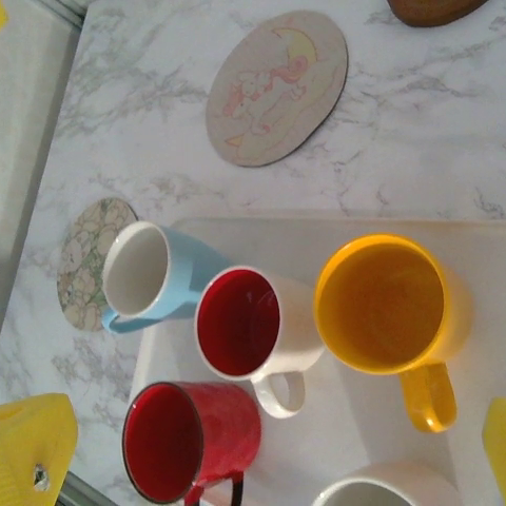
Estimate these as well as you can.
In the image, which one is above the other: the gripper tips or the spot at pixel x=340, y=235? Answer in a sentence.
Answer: The spot at pixel x=340, y=235 appears above the gripper tips in the image.
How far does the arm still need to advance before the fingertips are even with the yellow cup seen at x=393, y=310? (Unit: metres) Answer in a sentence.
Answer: Along the gripper's pointing direction, the yellow cup seen at x=393, y=310 lies ahead of the fingertips by 0.206 metres.
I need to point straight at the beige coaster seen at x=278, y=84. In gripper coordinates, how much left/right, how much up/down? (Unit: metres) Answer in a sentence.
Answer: The in-plane displacement from the gripper axis to the beige coaster seen at x=278, y=84 amounts to 0.003 metres to the left and 0.054 metres up.
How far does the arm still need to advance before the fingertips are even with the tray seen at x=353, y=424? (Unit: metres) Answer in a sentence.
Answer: Along the gripper's pointing direction, the tray seen at x=353, y=424 lies ahead of the fingertips by 0.173 metres.
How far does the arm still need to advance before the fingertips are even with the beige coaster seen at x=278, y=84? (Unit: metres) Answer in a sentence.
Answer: Along the gripper's pointing direction, the beige coaster seen at x=278, y=84 lies ahead of the fingertips by 0.410 metres.
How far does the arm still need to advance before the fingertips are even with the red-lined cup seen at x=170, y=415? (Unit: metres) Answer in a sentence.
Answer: Along the gripper's pointing direction, the red-lined cup seen at x=170, y=415 lies ahead of the fingertips by 0.208 metres.
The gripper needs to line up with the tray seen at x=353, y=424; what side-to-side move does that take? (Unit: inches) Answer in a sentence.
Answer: Taken left-right from the claw, the tray seen at x=353, y=424 is located 2.3 inches to the right.
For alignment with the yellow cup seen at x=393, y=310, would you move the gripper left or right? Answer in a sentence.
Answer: To bring the tool in line with the yellow cup seen at x=393, y=310, nudge it right.
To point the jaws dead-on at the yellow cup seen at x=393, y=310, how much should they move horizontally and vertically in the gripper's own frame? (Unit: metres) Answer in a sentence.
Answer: The sideways and vertical offset from the gripper's axis to the yellow cup seen at x=393, y=310 is 0.087 metres to the right and 0.100 metres down.
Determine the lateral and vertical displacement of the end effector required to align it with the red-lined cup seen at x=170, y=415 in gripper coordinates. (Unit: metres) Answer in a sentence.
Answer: The alignment correction needed for the red-lined cup seen at x=170, y=415 in the end effector's frame is 0.099 metres to the left and 0.214 metres down.
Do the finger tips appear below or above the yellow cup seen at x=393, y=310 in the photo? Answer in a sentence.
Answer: In the photo, the finger tips are below the yellow cup seen at x=393, y=310.
